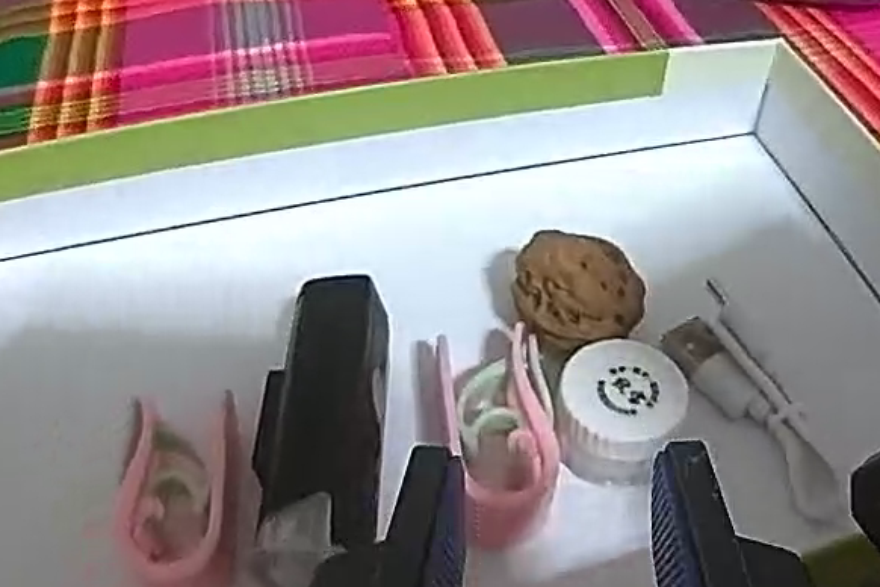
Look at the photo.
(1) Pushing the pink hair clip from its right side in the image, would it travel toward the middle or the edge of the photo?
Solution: the edge
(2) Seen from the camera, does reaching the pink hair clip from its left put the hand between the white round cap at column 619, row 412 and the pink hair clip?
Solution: no
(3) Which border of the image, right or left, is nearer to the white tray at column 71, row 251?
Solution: left
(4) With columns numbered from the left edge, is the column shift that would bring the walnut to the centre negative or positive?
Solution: negative
